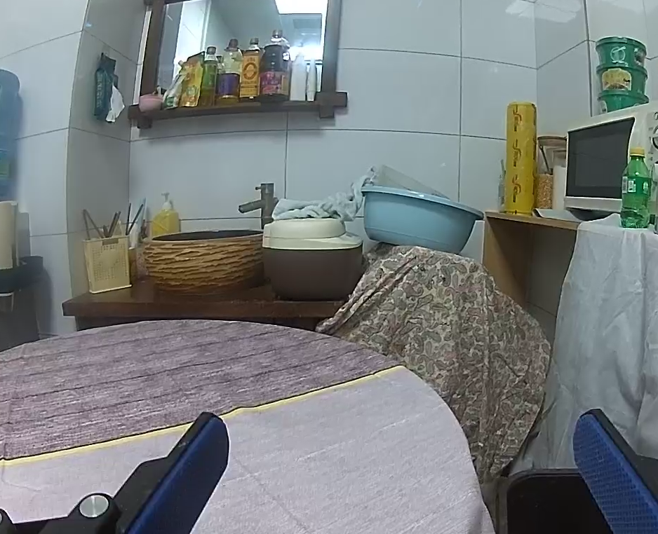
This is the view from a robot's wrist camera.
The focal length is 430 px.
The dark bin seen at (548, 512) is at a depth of 534 millimetres.
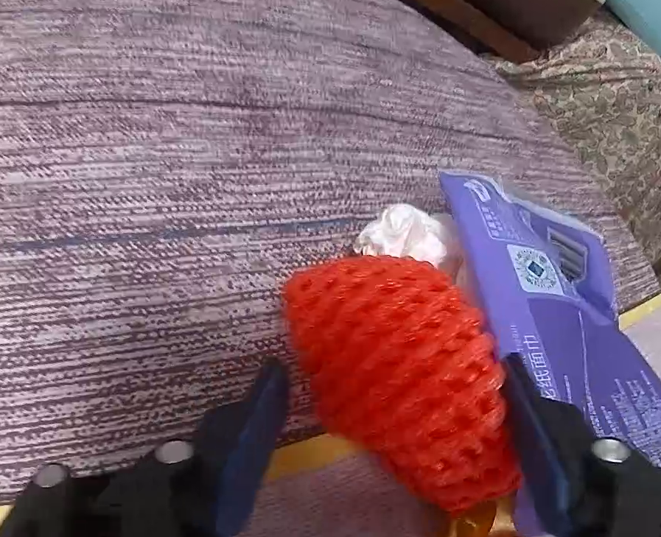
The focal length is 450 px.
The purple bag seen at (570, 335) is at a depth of 139 millimetres.
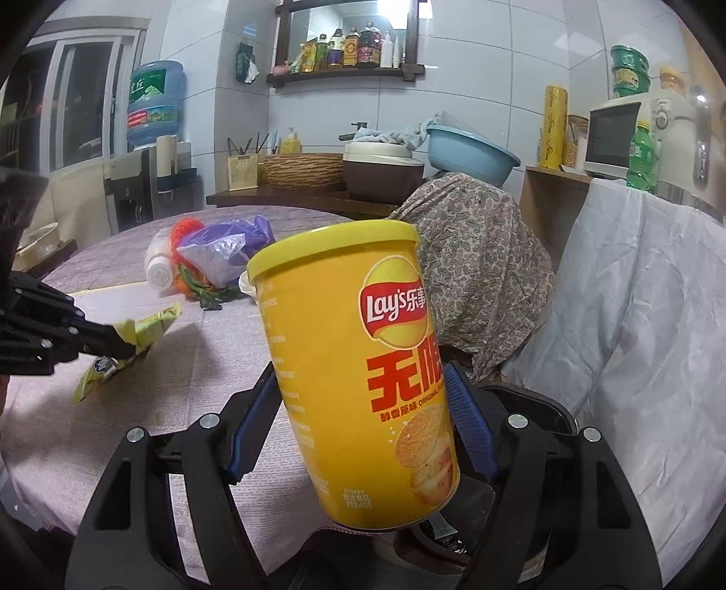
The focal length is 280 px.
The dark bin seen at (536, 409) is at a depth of 375 millimetres.
